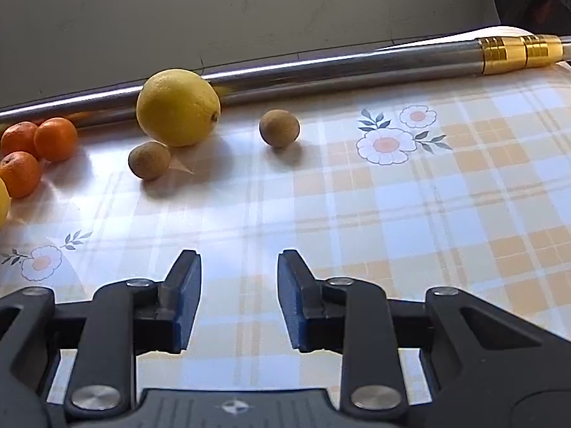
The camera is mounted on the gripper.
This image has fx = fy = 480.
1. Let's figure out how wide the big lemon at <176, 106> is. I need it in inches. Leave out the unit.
2.2
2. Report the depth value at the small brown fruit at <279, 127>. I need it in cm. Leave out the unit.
30.3
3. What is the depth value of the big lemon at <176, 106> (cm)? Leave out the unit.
31.1
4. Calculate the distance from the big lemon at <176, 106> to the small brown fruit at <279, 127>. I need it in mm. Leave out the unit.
68
